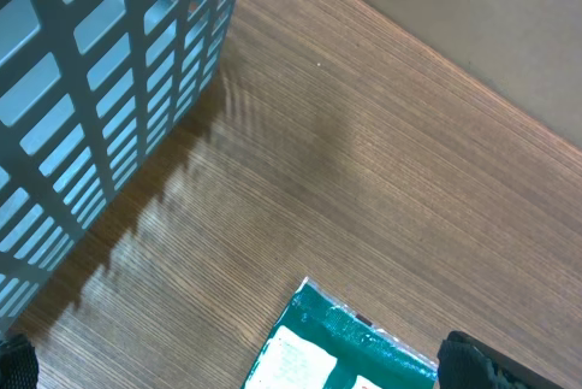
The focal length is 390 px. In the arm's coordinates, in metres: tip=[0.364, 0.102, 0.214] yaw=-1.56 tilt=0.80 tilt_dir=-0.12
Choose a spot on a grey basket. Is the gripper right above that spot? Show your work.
Grey basket: pixel (24, 95)
Going straight down, the gripper lands at: (201, 353)
Gap right in the picture ≈ -0.069 m
Gap up in the picture ≈ 0.080 m
Picture right, in the arm's axes = (cos(yaw), sin(yaw)) = (cos(-1.56), sin(-1.56)) = (0.011, -1.000)
Picture up, in the arm's axes = (-sin(yaw), cos(yaw)) = (1.000, 0.011)
Move = gap right × picture right + gap up × picture up = -0.069 × (0.011, -1.000) + 0.080 × (1.000, 0.011) = (0.079, 0.070) m
New position = tip + move = (0.364, 0.102) + (0.079, 0.070) = (0.443, 0.172) m
Length of the move = √(0.079² + 0.070²) = 0.106 m
Lined up (within 0.02 m)? 0.106 ≥ 0.02, so no
